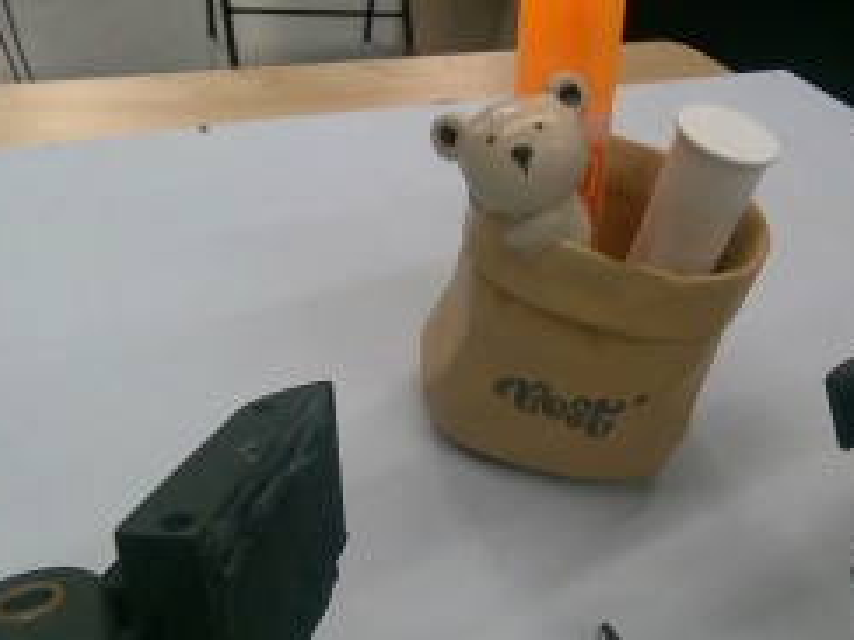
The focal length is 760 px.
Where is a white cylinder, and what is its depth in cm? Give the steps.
Pixel: (726, 148)
Edge pixels: (659, 177), (742, 206)
Size in pixels = √((742 - 659)² + (206 - 177)²) = 88 px
Actual size ≈ 2.2 cm
Depth = focal length × actual size / size in pixels = 760 × 2.2 / 88 = 19.0 cm
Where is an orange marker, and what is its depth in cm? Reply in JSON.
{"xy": [575, 36], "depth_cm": 18.2}
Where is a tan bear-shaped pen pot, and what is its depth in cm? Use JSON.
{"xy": [572, 337], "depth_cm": 18.6}
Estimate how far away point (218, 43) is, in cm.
199.4
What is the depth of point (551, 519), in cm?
21.6
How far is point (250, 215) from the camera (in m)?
0.293
